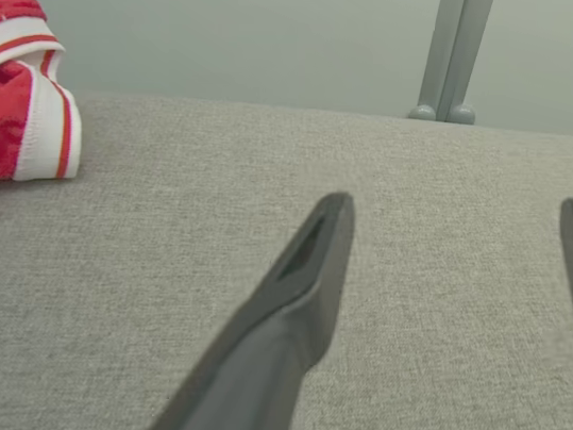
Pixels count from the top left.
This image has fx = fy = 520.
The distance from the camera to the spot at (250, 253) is 9.3 inches.
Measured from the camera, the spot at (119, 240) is 9.4 inches away.
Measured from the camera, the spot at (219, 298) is 8.5 inches away.
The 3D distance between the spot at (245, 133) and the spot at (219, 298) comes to 5.3 inches.
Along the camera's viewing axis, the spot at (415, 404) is 7.1 inches out.
